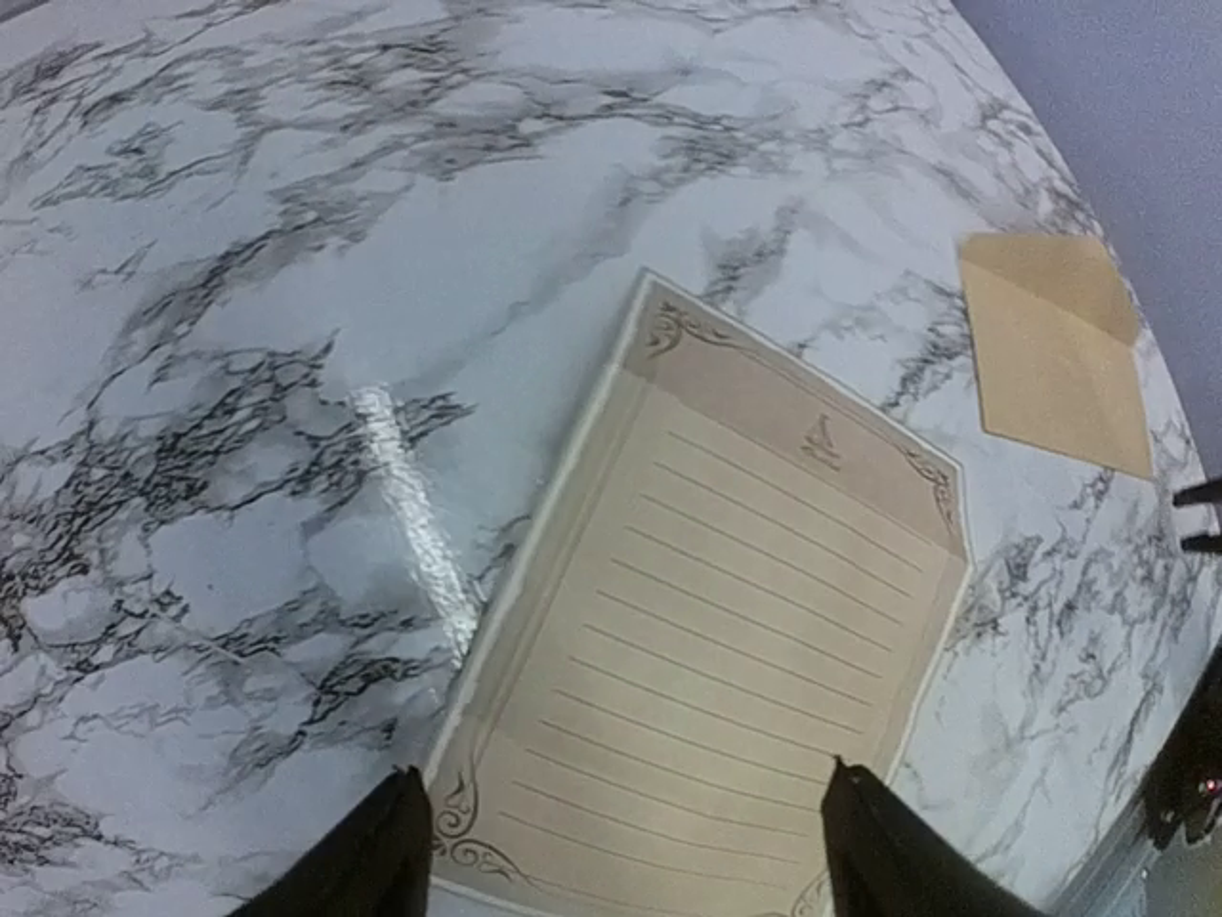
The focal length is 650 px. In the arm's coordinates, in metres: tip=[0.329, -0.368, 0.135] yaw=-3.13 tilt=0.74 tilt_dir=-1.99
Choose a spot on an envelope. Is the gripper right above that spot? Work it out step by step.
Envelope: at (1051, 310)
Where the gripper would land: (501, 710)
Gap right in the picture ≈ 0.351 m
Gap up in the picture ≈ 0.216 m
Picture right, in the arm's axes = (cos(yaw), sin(yaw)) = (cos(-3.13), sin(-3.13)) = (-1.000, -0.012)
Picture up, in the arm's axes = (-sin(yaw), cos(yaw)) = (0.012, -1.000)
Move = gap right × picture right + gap up × picture up = 0.351 × (-1.000, -0.012) + 0.216 × (0.012, -1.000) = (-0.348, -0.220) m
Goal = tip + move = (0.329, -0.368) + (-0.348, -0.220) = (-0.019, -0.588) m
Distance to move = √((-0.348)² + (-0.220)²) = 0.412 m
Lined up (within 0.02 m)? 0.412 ≥ 0.02, so no
